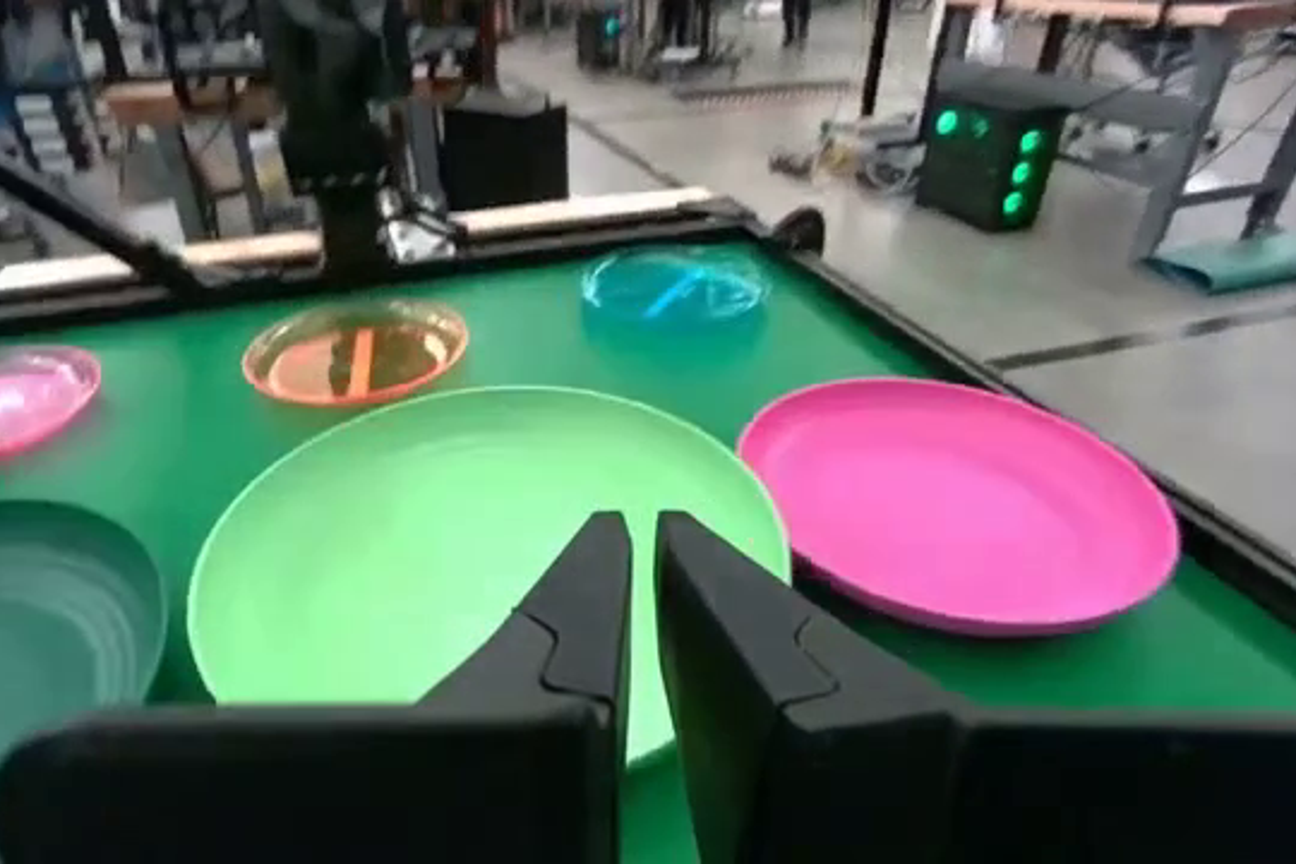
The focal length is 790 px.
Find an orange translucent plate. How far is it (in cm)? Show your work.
Pixel: (346, 356)
Edges: (243, 368), (466, 340)
Size in pixels = sqrt((466 - 243)^2 + (368 - 340)^2) = 225 px
Actual size ≈ 15.2 cm
Distance = focal length * actual size / size in pixels = 790 * 15.2 / 225 = 53.4 cm
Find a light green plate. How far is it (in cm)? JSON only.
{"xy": [378, 550], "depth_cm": 35.9}
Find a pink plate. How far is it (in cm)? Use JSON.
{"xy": [980, 519], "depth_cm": 38.3}
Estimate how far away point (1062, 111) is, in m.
2.70
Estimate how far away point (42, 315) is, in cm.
61.0
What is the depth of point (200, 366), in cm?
55.6
